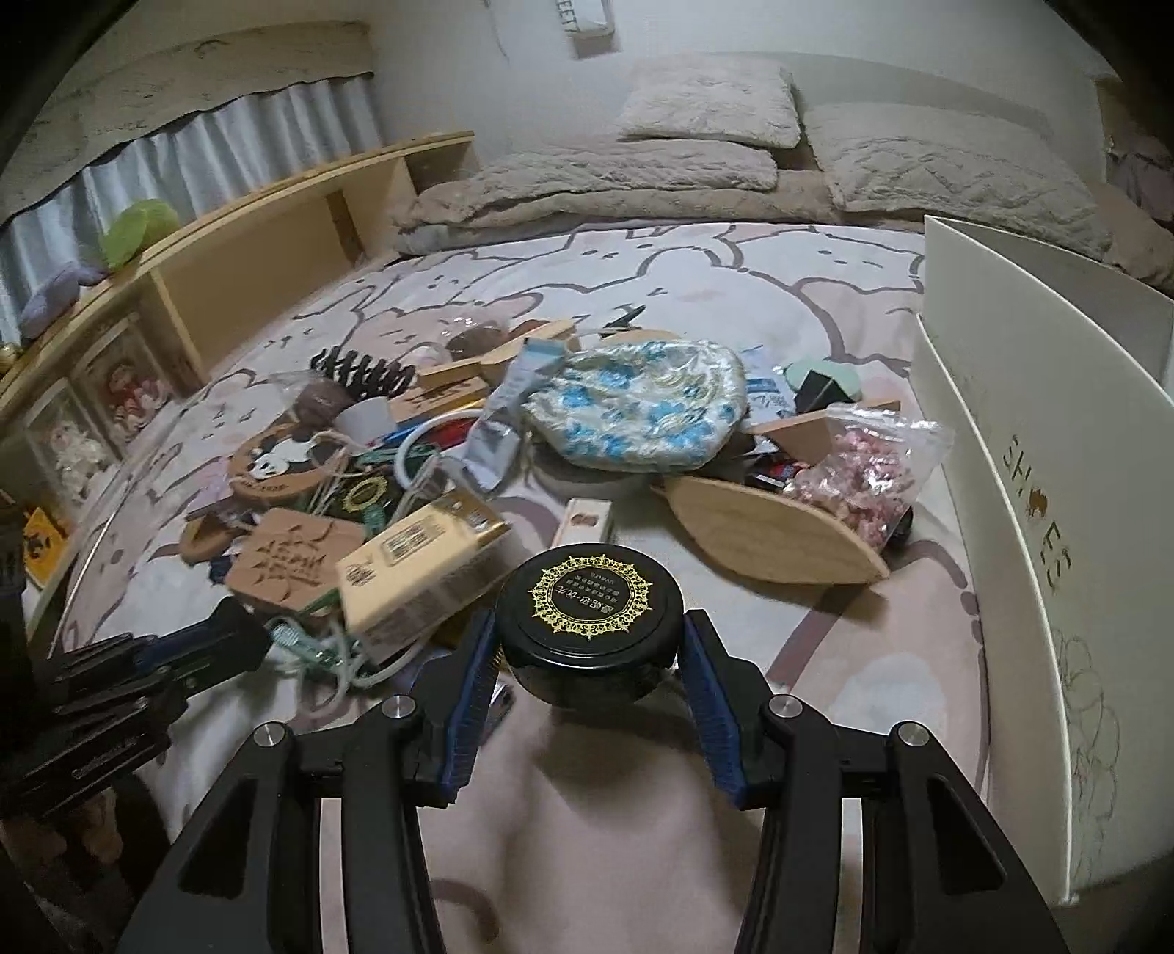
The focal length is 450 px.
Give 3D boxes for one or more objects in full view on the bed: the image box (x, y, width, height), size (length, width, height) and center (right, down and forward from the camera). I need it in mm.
wooden leaf-shaped tray: [666, 477, 223, 107], [92, 23, 27], [68, 25, 160] mm

